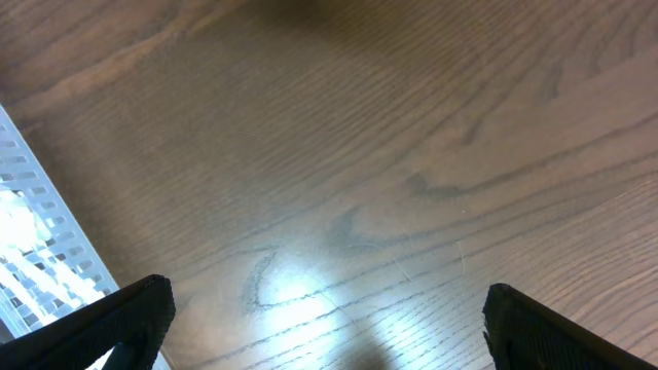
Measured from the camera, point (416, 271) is two hundred eighty millimetres away.
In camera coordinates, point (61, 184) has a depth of two hundred seventy-one millimetres.
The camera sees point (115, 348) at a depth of seventy-seven millimetres.
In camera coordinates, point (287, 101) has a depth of two hundred sixty-one millimetres.
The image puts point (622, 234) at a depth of two hundred seventy-five millimetres.
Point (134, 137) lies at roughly two hundred sixty-six millimetres from the camera.
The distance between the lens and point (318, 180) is two hundred seventy millimetres.
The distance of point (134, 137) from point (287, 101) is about one hundred twenty-seven millimetres.
